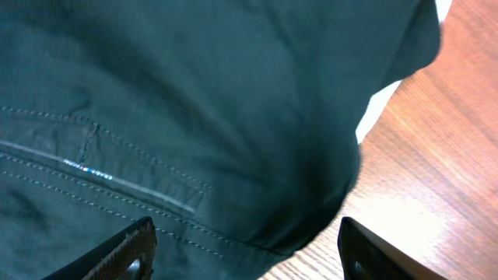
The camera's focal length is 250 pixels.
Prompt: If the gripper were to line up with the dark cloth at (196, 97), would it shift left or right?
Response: left

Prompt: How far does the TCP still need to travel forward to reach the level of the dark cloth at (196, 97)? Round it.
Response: It's 11 centimeters.

